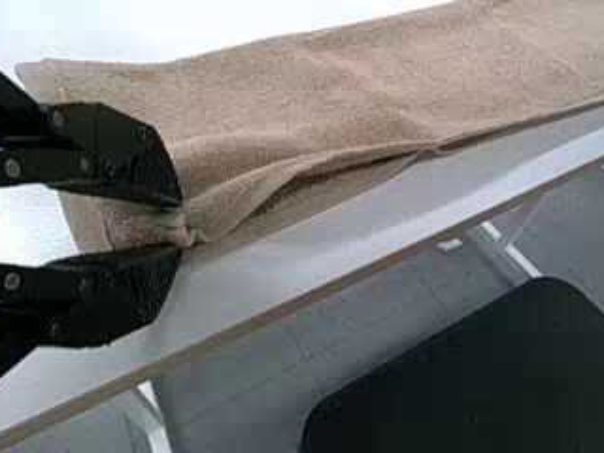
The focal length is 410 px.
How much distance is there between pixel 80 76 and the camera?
239 millimetres

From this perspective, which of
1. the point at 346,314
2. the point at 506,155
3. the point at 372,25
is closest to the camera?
the point at 506,155

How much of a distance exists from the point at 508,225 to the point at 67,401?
3.713ft

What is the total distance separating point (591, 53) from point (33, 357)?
46.4cm

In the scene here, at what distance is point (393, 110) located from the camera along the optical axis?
0.279m

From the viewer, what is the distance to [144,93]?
0.258m

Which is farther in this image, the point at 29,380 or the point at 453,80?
the point at 453,80

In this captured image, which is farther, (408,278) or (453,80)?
(408,278)

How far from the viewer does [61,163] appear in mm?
123

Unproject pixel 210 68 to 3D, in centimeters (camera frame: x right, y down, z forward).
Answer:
(-6.3, -11.0, 28.7)

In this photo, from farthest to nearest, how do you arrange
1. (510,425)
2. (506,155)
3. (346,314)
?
(346,314) > (510,425) > (506,155)

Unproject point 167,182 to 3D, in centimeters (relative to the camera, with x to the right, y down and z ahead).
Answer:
(-5.8, -1.9, 17.9)

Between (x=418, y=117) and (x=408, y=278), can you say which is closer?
(x=418, y=117)

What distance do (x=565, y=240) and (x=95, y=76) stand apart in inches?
52.91

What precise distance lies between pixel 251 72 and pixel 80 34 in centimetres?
15.3

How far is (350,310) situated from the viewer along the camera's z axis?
1.074 m

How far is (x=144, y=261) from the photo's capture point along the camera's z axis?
0.156 meters

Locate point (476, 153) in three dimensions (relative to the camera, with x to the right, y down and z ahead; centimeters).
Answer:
(11.9, -5.0, 27.3)

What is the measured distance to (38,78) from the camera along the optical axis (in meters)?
0.222

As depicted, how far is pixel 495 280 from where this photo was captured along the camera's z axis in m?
1.141

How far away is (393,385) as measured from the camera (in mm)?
616

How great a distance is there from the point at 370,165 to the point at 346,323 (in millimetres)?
850

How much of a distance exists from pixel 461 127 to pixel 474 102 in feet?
0.130
